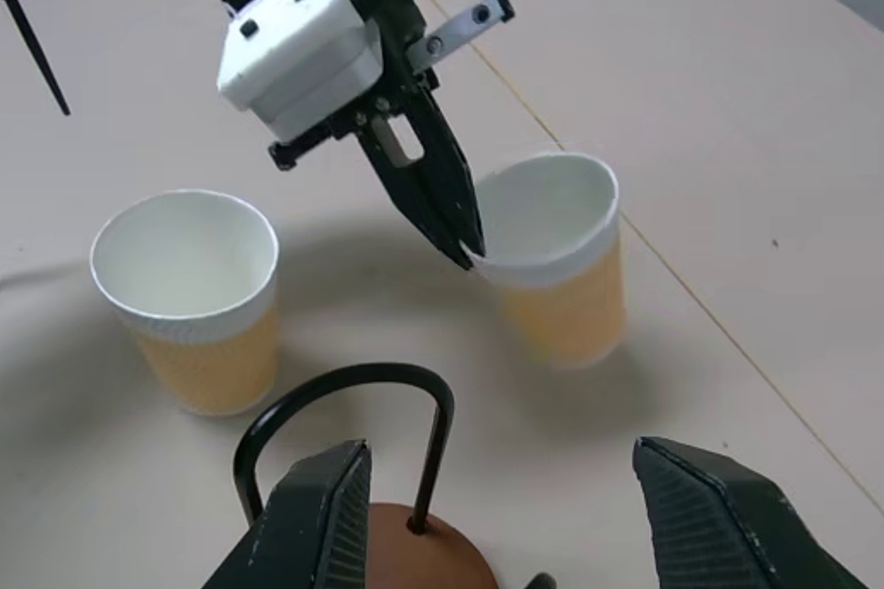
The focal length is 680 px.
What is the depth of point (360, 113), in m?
0.260
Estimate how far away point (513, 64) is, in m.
0.523
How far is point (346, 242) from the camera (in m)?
0.392
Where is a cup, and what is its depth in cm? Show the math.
Pixel: (184, 262)
Endpoints: (147, 199), (270, 386)
Span in the image = √((270 − 147)² + (386 − 199)²) = 224 px
Physical span ≈ 9.9 cm
Depth = focal length × physical span ÷ span in the image = 680 × 9.9 ÷ 224 = 30.1 cm
